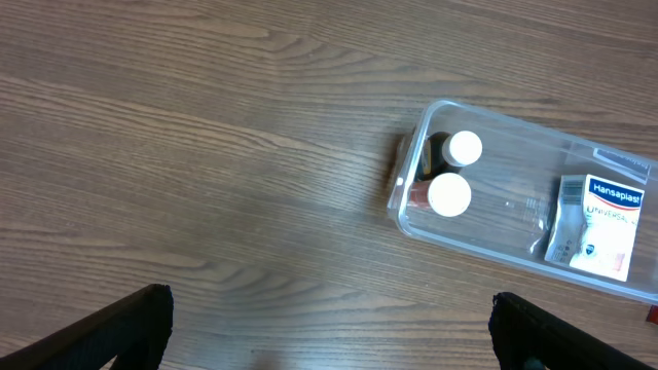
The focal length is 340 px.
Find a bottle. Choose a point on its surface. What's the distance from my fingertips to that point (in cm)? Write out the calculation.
Where the fingertips would meet: pixel (327, 304), depth ~ 9.5 cm
Bottle: pixel (439, 194), depth ~ 26.6 cm
Ahead = object depth - fingertip depth = 26.6 - 9.5 = 17.1 cm
Right of the fingertips ~ 8.7 cm
Down from the fingertips ~ -2.7 cm
Straight-line distance = sqrt(ahead**2 + right**2 + down**2) = sqrt(17.1**2 + 8.7**2 + (-2.7)**2) = 19.4 cm
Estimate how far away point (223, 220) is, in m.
0.389
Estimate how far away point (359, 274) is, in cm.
39.7
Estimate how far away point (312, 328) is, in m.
0.391
